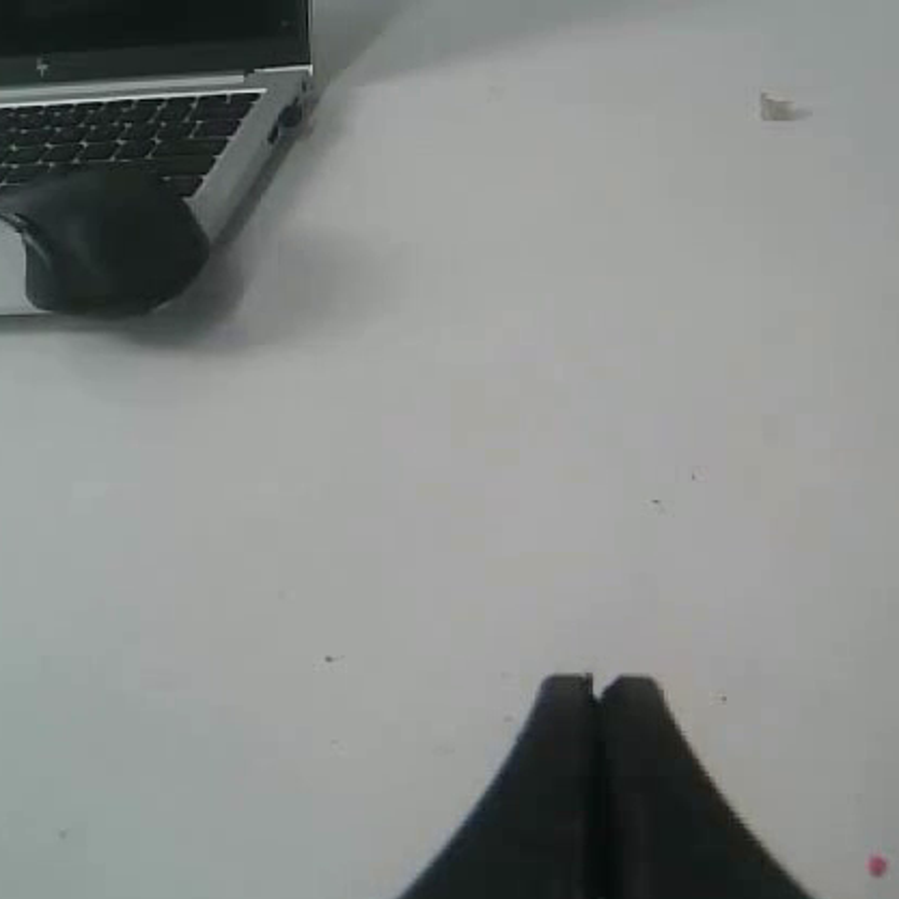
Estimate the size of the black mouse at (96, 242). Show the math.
Physical size ~ 6.2 cm
Edge pixels: (27, 267), (190, 210)
Apparent size = sqrt((190 - 27)**2 + (267 - 210)**2) = 173 px
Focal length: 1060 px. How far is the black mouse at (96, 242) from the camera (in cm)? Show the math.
Distance from the camera = focal length * physical size / apparent size = 1060 * 6.2 / 173 = 38.0 cm
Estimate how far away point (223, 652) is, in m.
0.30
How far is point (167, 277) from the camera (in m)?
0.40
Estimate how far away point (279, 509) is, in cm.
33.9
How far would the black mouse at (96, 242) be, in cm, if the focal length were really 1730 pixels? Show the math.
Distance from the camera = focal length * physical size / apparent size = 1730 * 6.2 / 173 = 62.0 cm
